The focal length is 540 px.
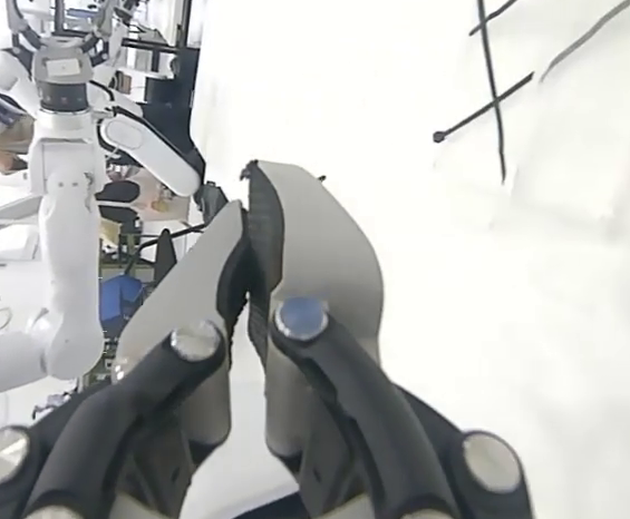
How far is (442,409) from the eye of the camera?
0.244 m

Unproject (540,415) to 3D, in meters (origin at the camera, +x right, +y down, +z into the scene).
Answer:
(0.078, 0.053, 0.195)

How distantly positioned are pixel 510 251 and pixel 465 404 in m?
0.070

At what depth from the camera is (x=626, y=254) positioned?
0.165 m

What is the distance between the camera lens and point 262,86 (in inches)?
19.41

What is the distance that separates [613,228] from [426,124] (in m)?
0.111

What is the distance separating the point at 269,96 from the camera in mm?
475

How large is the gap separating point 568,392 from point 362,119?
0.193 meters

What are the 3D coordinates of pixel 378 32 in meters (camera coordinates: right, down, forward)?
(0.039, -0.139, 0.296)

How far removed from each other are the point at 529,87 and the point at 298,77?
0.251 m

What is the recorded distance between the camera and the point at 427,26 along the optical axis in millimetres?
255

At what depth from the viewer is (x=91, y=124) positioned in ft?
2.162

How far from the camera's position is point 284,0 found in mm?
440

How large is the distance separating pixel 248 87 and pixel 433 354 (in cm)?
39.6

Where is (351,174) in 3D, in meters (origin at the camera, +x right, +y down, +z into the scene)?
(0.024, -0.058, 0.326)

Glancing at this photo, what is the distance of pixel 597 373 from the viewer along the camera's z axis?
0.174 meters

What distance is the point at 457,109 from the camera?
235 millimetres
